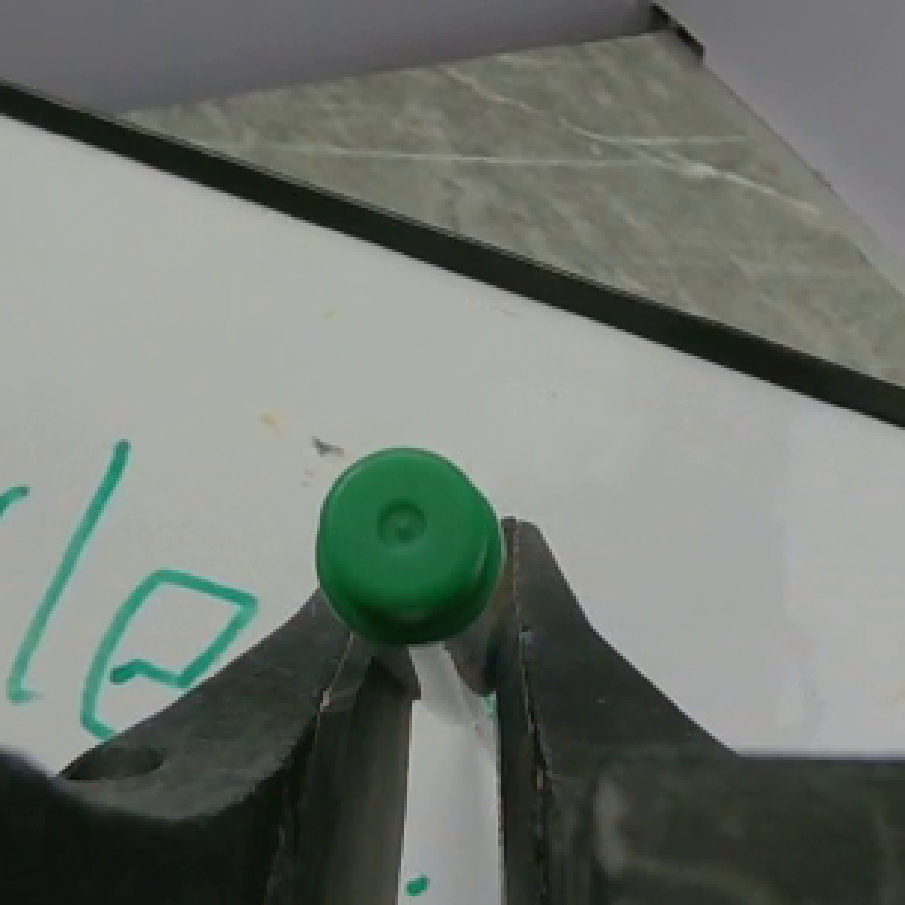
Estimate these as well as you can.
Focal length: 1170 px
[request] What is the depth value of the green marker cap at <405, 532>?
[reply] Around 95mm
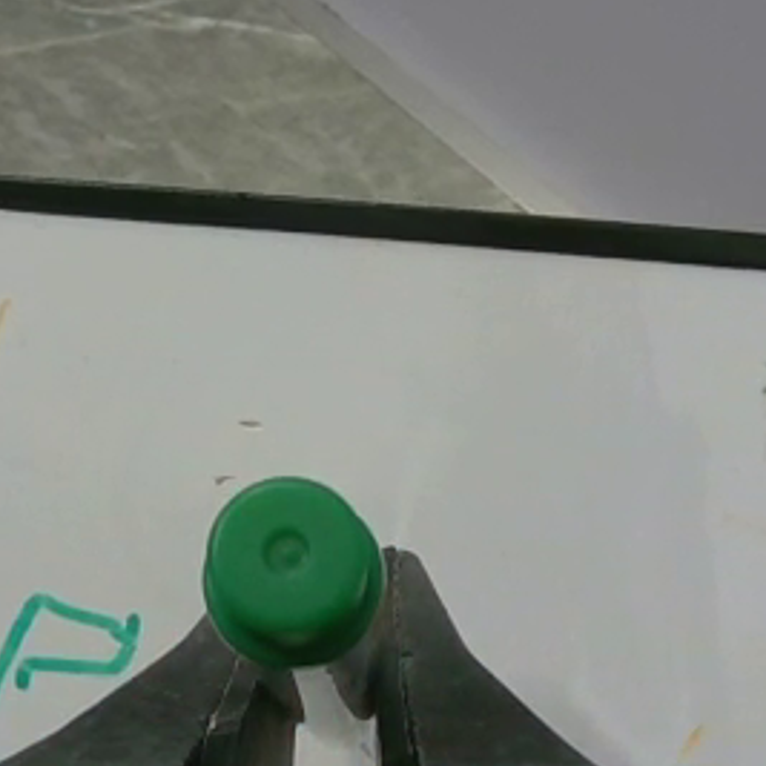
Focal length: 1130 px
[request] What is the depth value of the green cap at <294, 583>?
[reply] Around 96mm
